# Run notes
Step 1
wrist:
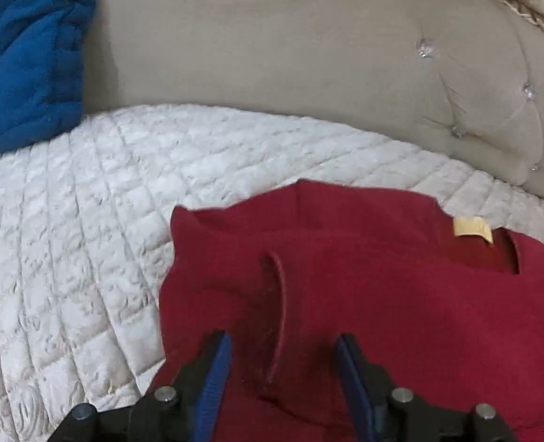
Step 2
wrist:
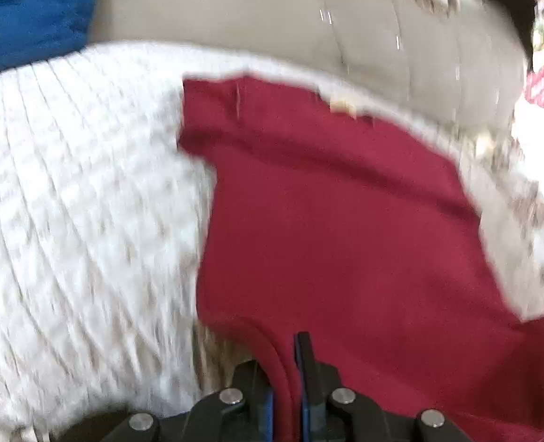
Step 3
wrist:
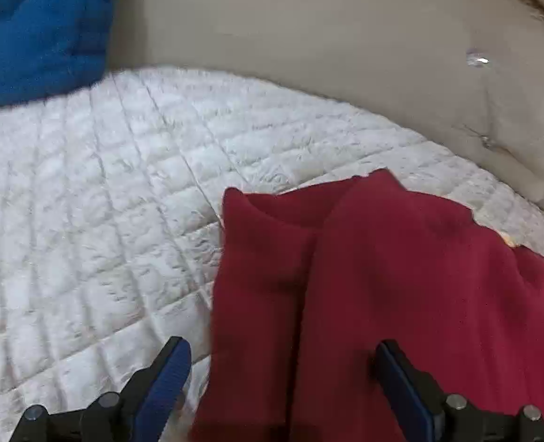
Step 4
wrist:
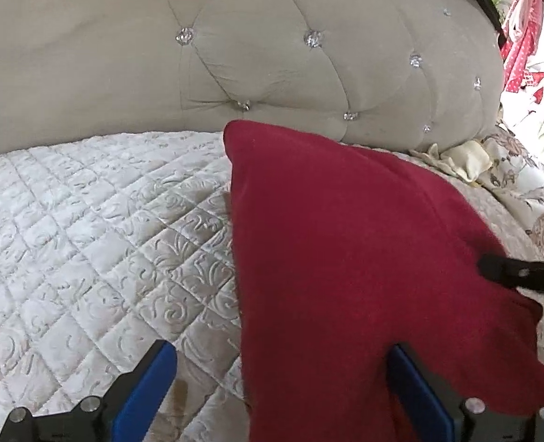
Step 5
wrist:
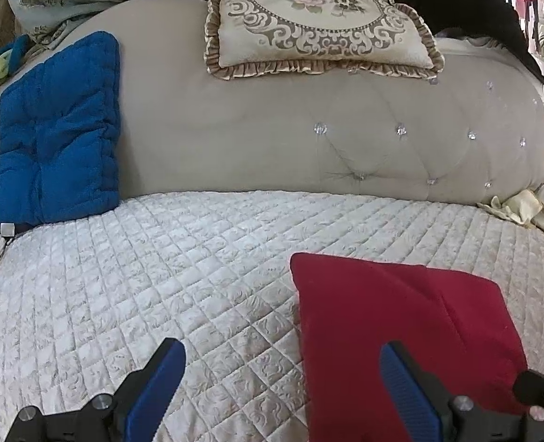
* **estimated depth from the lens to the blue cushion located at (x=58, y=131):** 49.8 cm.
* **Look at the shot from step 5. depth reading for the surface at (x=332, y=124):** 51.7 cm.
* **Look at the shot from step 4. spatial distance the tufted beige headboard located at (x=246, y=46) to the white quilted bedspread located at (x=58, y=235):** 28.9 cm.
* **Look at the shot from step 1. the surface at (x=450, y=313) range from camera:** 12.8 cm.
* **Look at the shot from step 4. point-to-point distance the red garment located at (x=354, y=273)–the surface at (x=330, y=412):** 6.0 cm.
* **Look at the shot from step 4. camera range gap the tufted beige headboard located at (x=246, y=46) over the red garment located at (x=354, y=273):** 18.7 cm.
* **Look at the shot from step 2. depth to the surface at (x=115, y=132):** 26.9 cm.
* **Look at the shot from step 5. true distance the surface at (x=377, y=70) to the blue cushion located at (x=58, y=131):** 68.1 cm.
